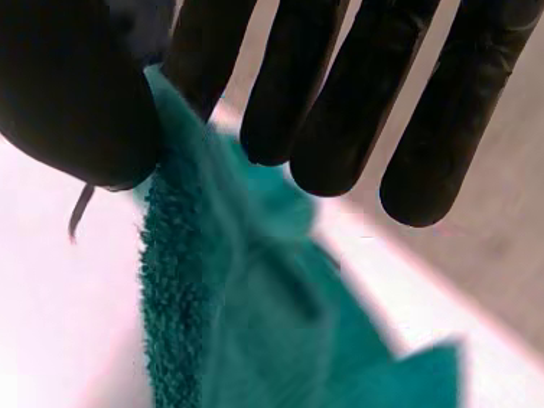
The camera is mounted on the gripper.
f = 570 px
point column 427, row 250 camera range ... 711 millimeters
range to point column 36, row 400 ... 292 millimeters
point column 44, row 258 camera distance ... 379 millimeters
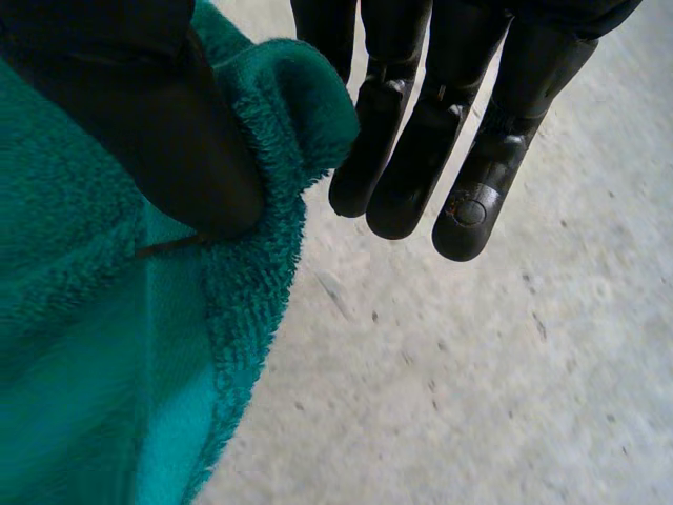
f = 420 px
point column 371, row 332 camera range ... 560 millimeters
range to point column 621, row 120 ... 771 millimeters
point column 523, row 472 camera distance ... 569 millimeters
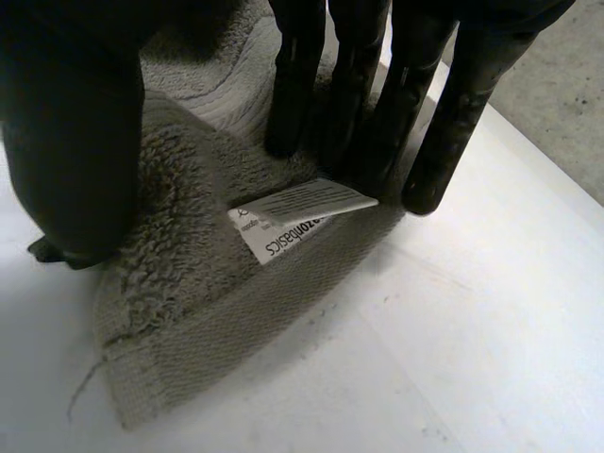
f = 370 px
point column 551, row 427 camera range ... 146 millimeters
range to point column 68, row 340 ... 84 millimeters
point column 22, row 247 camera distance ... 91 millimeters
